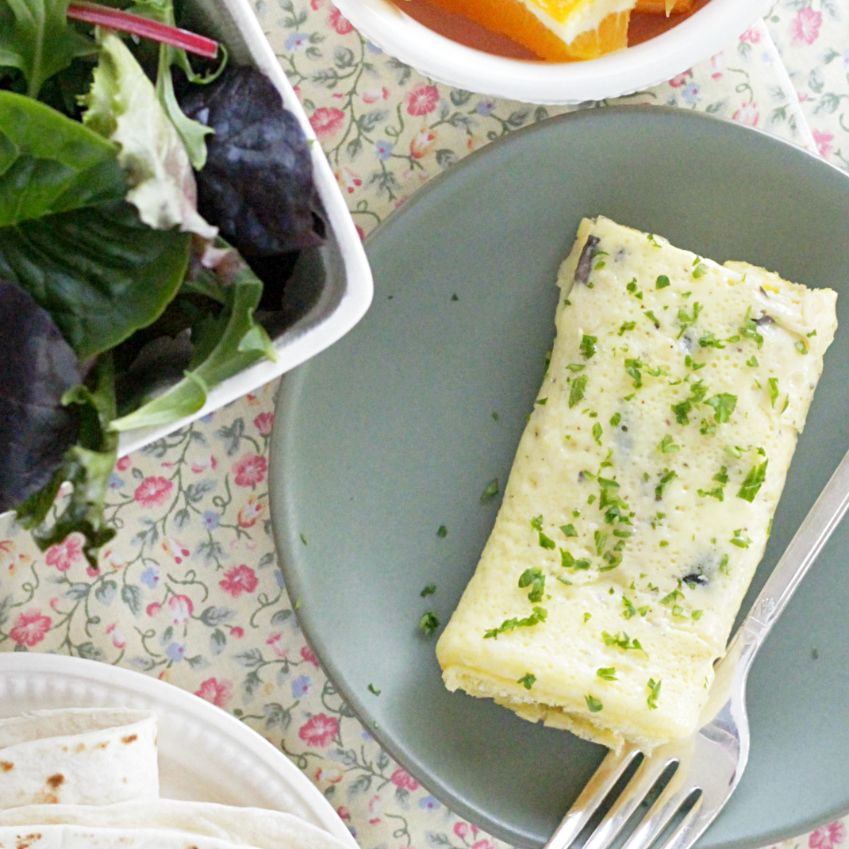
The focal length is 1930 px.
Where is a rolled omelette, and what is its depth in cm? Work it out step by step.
Position in the image: (637, 487)
Endpoints: (556, 726), (718, 265)
Size in the image = sqrt((718 - 556)^2 + (726 - 265)^2) = 489 px
True size: about 13.6 cm
Depth = focal length * true size / size in the image = 1930 * 13.6 / 489 = 53.7 cm
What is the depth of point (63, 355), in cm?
40.7
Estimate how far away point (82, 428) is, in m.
0.419
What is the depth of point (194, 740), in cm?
55.1
